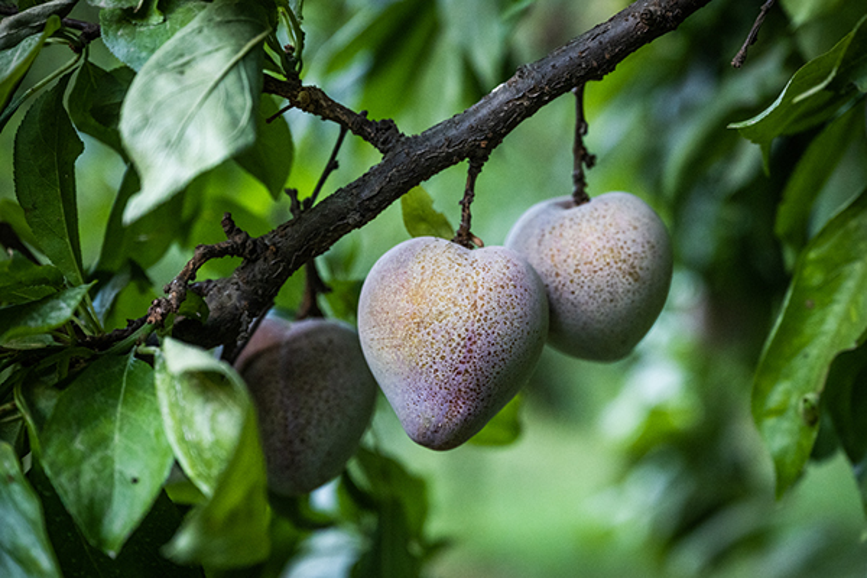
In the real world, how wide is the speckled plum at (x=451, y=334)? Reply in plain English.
Looks like 4.8 centimetres.

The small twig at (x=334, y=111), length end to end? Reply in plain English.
Approximately 3.6 centimetres.

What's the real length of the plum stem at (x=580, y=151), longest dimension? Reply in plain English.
It comes to about 3.4 centimetres.

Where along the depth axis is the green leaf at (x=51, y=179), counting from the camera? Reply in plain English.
About 27.0 centimetres from the camera.

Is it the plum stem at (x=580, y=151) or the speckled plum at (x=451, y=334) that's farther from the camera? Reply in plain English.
The plum stem is the more distant one.

